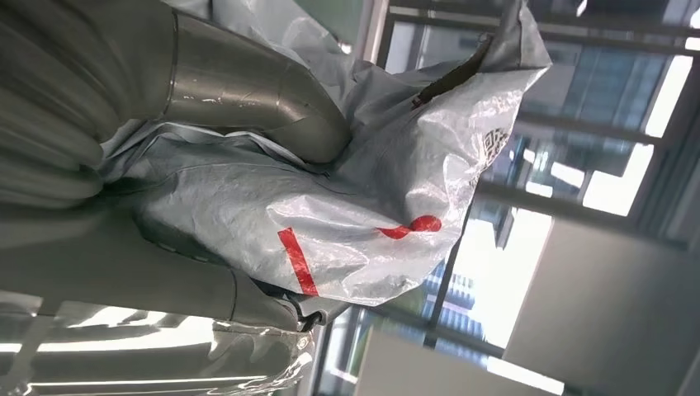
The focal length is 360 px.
Is pixel (456, 52) less than 1.1 m away from where the picture was taken? (yes/no)

no

Is pixel (398, 67) less than 6 m away from where the picture was taken? (yes/no)

yes

Report the point-to-point distance between pixel (456, 52) and pixel (398, 67). (Unit: m) Number only.

0.43

